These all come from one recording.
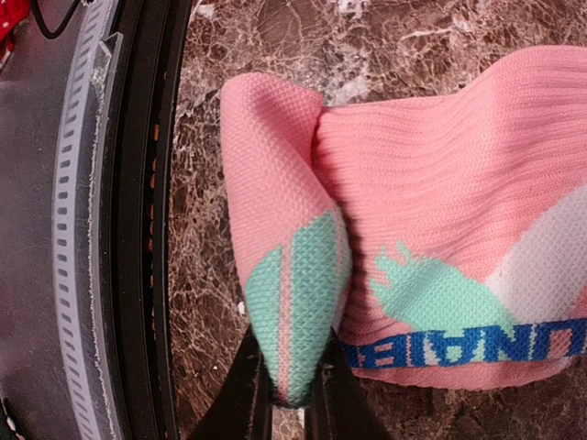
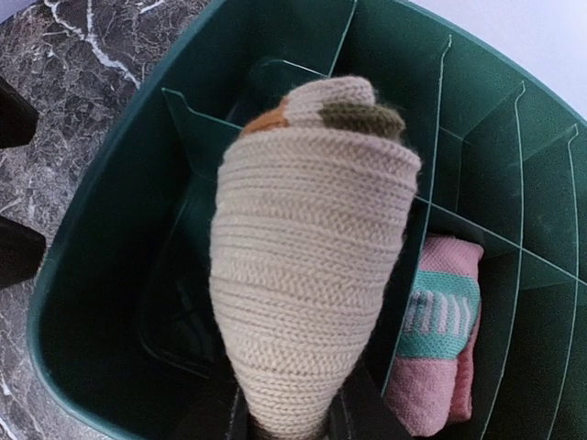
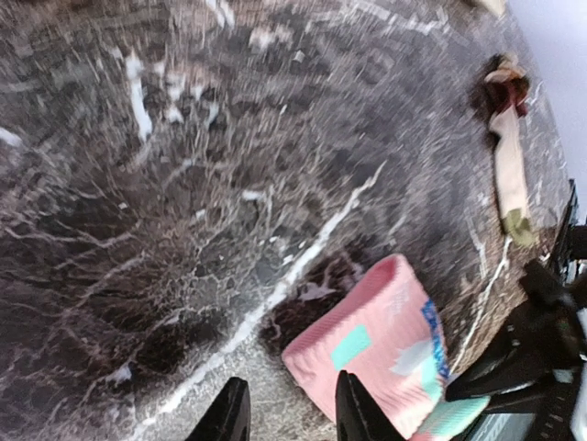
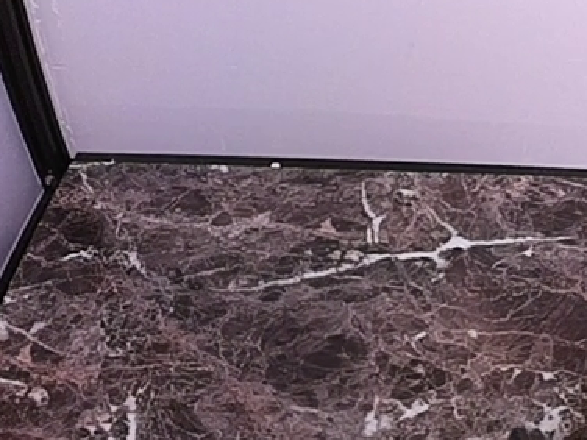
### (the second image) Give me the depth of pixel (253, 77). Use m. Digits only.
0.205

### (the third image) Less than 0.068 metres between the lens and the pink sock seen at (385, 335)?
No

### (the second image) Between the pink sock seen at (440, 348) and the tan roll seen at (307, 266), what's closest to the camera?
tan roll

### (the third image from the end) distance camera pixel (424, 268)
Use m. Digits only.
0.130

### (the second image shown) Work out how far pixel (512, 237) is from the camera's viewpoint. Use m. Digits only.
0.133

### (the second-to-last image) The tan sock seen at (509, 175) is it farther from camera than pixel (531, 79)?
No

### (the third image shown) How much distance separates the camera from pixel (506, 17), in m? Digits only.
0.375

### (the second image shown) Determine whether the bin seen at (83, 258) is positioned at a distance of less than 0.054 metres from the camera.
No

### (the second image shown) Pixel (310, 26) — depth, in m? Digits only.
0.179

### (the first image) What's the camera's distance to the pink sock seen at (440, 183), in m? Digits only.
0.072

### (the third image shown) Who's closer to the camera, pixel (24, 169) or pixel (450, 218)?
pixel (24, 169)

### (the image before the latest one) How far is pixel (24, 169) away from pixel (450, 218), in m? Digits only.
0.252

